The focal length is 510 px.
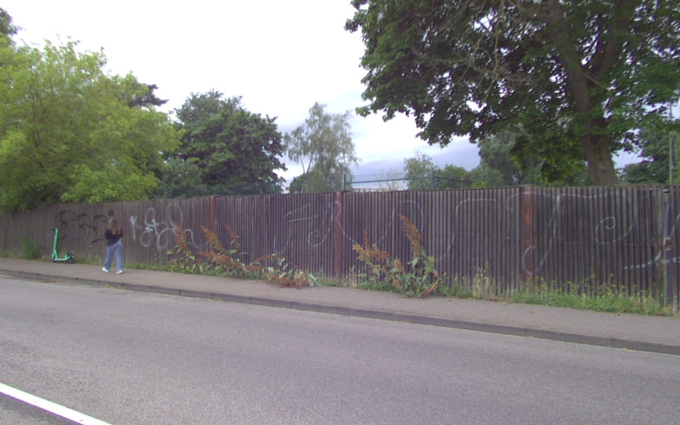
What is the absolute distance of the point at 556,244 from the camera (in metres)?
9.39

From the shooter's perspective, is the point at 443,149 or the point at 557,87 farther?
the point at 443,149

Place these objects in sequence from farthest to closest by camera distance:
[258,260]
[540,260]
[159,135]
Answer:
[159,135], [258,260], [540,260]

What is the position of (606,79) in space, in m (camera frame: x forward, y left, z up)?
(15.85, -7.78, 3.81)

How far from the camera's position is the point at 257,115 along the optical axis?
67.7m

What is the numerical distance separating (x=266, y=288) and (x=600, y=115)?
1110 cm

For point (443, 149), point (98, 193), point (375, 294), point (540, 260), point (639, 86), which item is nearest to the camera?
point (540, 260)

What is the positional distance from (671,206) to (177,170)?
171ft

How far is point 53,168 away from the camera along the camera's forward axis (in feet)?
56.6

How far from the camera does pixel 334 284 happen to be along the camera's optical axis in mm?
11272

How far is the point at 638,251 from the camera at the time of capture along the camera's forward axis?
28.8 feet

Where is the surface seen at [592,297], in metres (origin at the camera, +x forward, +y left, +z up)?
(8.91, -4.13, -1.37)

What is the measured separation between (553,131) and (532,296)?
490 inches

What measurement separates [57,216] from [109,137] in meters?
3.53

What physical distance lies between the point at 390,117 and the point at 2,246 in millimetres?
16472

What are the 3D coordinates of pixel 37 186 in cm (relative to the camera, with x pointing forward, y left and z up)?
(1620, 1011, 84)

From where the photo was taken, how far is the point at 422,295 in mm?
9824

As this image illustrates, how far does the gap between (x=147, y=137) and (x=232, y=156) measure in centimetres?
4479

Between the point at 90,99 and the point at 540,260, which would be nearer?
the point at 540,260

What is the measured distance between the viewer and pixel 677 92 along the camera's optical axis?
44.0 ft

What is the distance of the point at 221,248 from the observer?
12.6 m

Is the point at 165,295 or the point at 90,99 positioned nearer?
the point at 165,295

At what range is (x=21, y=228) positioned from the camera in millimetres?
19079
